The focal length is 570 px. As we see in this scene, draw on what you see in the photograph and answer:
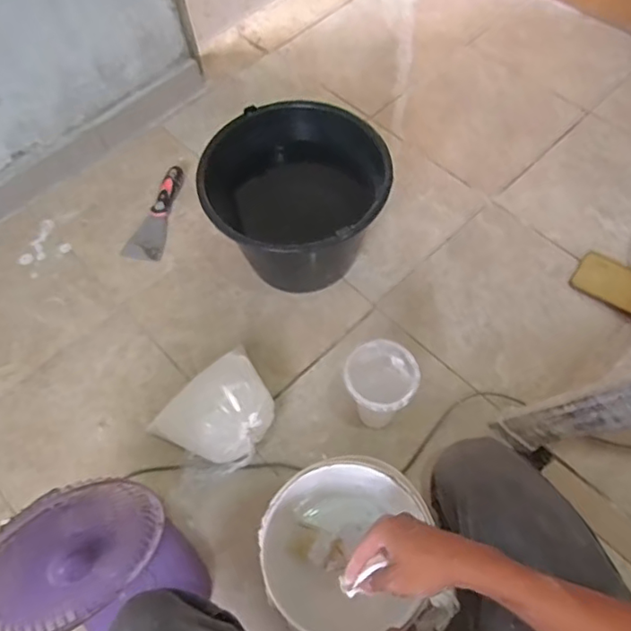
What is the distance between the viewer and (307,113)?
2.780ft

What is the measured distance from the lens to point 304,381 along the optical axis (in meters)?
0.867

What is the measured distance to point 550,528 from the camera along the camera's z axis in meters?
0.584

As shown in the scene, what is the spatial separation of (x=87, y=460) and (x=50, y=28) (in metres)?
0.663

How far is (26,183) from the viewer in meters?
1.013

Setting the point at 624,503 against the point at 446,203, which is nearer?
the point at 624,503

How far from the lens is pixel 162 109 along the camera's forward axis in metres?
1.117

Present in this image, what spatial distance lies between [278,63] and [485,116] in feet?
1.446

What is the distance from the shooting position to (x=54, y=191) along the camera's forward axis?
1044mm

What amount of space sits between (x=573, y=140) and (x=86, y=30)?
86.3 centimetres

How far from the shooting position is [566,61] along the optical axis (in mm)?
1146

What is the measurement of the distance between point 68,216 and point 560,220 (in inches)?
33.88

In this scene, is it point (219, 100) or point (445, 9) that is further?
point (445, 9)

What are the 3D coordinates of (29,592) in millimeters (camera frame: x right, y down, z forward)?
(-288, 279, 576)

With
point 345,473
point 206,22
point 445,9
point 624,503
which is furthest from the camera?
point 206,22

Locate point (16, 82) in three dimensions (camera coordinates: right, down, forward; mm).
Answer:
(-476, -372, 913)

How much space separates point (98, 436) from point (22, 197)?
472 millimetres

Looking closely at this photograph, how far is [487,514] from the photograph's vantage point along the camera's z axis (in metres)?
0.609

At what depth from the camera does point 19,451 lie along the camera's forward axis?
2.717 ft

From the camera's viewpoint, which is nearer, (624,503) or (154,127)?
(624,503)

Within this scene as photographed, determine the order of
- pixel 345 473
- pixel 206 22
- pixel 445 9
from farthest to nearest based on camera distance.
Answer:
pixel 206 22 > pixel 445 9 > pixel 345 473

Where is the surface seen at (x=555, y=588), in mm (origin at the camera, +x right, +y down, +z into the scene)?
(183, 209, 438)

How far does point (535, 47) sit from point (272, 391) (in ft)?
2.937
